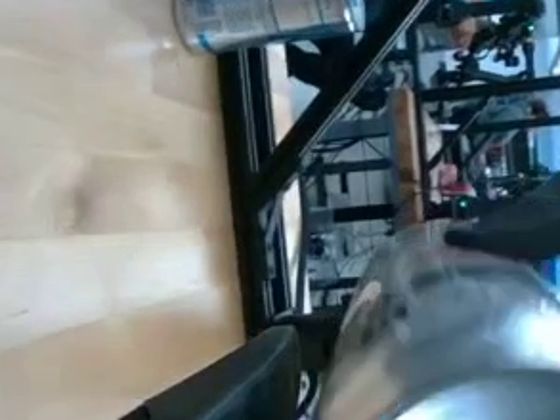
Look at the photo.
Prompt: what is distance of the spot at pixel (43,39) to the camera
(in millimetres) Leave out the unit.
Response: 362

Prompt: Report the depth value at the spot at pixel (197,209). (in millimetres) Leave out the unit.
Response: 502

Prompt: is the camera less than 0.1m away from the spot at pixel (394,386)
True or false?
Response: true

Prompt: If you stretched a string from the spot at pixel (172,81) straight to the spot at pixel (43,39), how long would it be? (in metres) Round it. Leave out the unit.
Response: 0.14

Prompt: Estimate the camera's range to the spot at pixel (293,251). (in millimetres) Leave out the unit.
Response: 630

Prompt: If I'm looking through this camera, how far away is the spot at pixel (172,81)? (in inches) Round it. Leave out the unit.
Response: 19

